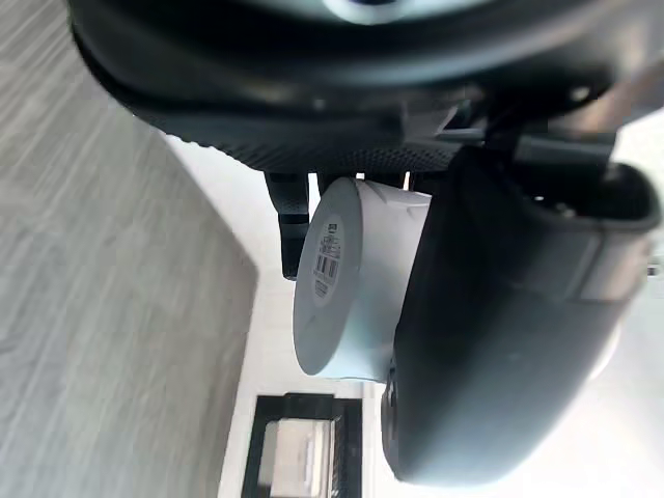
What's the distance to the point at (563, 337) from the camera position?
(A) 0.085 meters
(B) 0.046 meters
(B) 0.046 meters
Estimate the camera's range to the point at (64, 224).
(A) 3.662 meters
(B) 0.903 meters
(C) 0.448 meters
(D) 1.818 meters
(B) 0.903 meters
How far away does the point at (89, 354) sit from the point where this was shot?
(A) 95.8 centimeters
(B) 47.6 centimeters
(A) 95.8 centimeters
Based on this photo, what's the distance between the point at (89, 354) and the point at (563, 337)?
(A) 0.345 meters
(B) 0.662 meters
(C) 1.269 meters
(C) 1.269 meters
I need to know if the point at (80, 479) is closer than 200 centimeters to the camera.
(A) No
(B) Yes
(B) Yes
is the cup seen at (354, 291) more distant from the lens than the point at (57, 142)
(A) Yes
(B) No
(B) No
